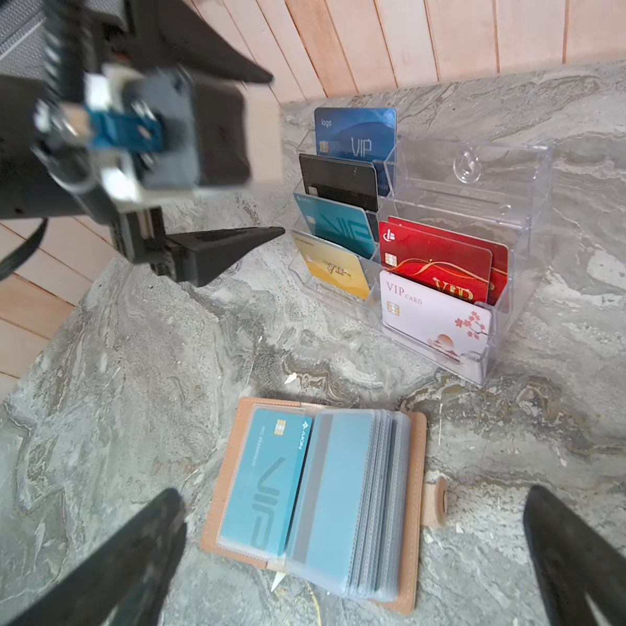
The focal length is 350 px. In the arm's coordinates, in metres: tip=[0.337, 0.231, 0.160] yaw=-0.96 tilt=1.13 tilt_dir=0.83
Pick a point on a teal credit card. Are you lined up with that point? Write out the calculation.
Teal credit card: pixel (266, 481)
Spot straight below the gripper: (457, 539)
Offset right in the picture ~ -0.130 m
Offset up in the picture ~ 0.038 m
Picture right, in the arm's axes = (cos(yaw), sin(yaw)) = (cos(-0.96), sin(-0.96)) = (0.574, -0.819)
Picture up, in the arm's axes = (-sin(yaw), cos(yaw)) = (0.819, 0.574)
Move = offset right * picture right + offset up * picture up = -0.130 * (0.574, -0.819) + 0.038 * (0.819, 0.574) = (-0.043, 0.128) m
Goal = tip + move = (0.337, 0.231) + (-0.043, 0.128) = (0.294, 0.359) m
Distance to move = sqrt((-0.043)**2 + 0.128**2) = 0.135 m
Lined up (within 0.02 m)? 0.135 >= 0.02, so no
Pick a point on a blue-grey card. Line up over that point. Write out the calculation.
Blue-grey card: pixel (357, 133)
Spot straight below the gripper: (457, 539)
Offset right in the picture ~ -0.010 m
Offset up in the picture ~ 0.242 m
Picture right, in the arm's axes = (cos(yaw), sin(yaw)) = (cos(-0.96), sin(-0.96)) = (0.574, -0.819)
Picture up, in the arm's axes = (-sin(yaw), cos(yaw)) = (0.819, 0.574)
Move = offset right * picture right + offset up * picture up = -0.010 * (0.574, -0.819) + 0.242 * (0.819, 0.574) = (0.192, 0.147) m
Goal = tip + move = (0.337, 0.231) + (0.192, 0.147) = (0.529, 0.378) m
Distance to move = sqrt(0.192**2 + 0.147**2) = 0.242 m
Lined up before moving (within 0.02 m)? 0.242 >= 0.02, so no
